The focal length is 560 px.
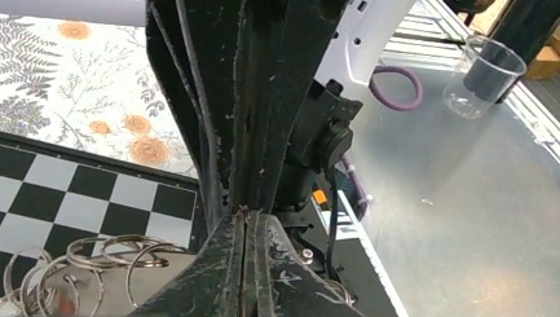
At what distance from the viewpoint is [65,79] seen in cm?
58.7

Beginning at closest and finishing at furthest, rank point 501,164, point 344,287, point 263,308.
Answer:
1. point 263,308
2. point 344,287
3. point 501,164

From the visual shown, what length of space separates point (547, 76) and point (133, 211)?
3.292 meters

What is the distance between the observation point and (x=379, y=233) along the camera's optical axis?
56.8 cm

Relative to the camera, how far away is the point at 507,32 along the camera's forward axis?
791 millimetres

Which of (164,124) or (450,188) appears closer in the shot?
(164,124)

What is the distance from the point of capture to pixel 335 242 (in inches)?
20.35

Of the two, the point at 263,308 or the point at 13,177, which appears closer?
the point at 263,308

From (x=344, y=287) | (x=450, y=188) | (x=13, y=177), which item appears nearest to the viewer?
(x=13, y=177)

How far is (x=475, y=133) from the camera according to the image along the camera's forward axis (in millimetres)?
775

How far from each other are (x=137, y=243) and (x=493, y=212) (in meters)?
0.420

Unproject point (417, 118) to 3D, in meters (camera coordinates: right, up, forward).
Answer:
(0.184, 0.054, 0.758)

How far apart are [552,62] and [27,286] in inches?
133.46

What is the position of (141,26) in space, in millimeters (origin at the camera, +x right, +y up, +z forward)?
(-178, 169, 707)

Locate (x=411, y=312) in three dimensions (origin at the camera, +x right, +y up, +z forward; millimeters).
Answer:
(120, -141, 514)

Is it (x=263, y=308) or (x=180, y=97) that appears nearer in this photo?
(x=263, y=308)

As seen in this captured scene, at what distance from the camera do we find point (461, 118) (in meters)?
0.795

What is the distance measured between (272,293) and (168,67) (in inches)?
4.33

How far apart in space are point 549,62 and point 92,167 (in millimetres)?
3245

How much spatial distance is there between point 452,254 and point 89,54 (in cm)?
45.5

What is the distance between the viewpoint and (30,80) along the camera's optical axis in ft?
1.859

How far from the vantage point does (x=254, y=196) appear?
155 millimetres

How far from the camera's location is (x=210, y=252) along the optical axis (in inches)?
4.29
